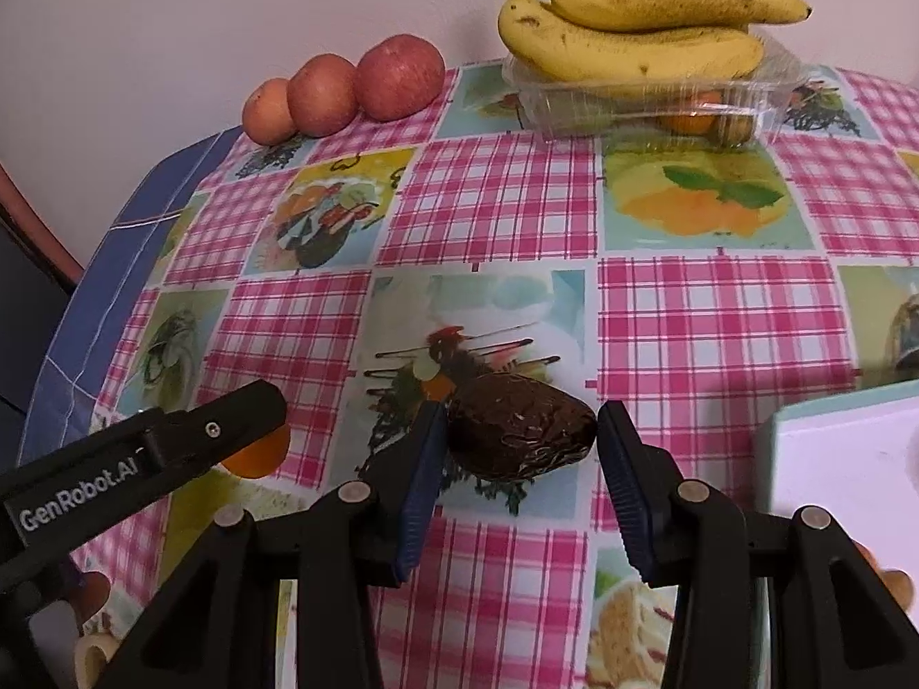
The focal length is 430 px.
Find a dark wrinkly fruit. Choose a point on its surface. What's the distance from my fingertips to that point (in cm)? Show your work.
Where the fingertips would meet: pixel (521, 419), depth ≈ 12.9 cm
Dark wrinkly fruit: pixel (510, 425), depth ≈ 11.4 cm
Forward = object depth - fingertip depth = 11.4 - 12.9 = -1.5 cm
Right of the fingertips ≈ -0.3 cm
Down from the fingertips ≈ -0.3 cm
Distance = √(forward² + right² + down²) = √((-1.5)² + (-0.3)² + (-0.3)²) = 1.6 cm
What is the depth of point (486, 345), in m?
0.192
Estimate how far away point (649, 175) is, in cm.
22.6
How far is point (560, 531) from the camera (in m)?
0.144
